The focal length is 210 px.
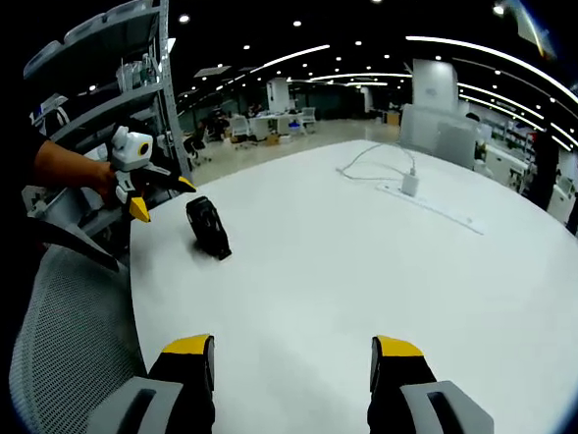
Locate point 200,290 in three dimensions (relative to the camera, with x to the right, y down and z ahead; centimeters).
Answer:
(-12.2, 9.8, 25.3)

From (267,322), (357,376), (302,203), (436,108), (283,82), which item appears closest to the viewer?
(357,376)

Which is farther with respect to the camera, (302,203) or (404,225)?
(302,203)

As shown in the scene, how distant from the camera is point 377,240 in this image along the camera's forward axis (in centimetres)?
29.8

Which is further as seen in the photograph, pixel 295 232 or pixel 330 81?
pixel 330 81

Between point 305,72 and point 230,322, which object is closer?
point 230,322

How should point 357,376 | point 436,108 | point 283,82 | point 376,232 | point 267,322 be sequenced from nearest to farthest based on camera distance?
point 357,376
point 267,322
point 376,232
point 436,108
point 283,82

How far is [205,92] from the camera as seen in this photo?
15.349ft

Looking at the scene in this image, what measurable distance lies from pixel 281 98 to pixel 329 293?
215.29 inches

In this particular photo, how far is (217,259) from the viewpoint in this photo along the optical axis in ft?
0.992

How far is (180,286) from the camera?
10.27 inches

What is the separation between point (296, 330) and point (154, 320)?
19.1cm

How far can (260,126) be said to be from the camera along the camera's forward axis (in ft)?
13.629

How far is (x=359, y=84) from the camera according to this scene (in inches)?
186.68

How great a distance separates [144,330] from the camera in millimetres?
195

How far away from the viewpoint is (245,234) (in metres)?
0.349

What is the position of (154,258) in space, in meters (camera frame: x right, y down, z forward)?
(-0.248, 0.071, 0.320)

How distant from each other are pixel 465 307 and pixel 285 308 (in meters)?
0.229

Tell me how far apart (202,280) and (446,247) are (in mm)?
377

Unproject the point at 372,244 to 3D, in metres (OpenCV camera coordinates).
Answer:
(0.124, 0.040, 0.290)

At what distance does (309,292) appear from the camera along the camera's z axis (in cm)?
23.6

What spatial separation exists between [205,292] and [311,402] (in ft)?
0.625

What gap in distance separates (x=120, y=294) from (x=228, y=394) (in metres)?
0.264
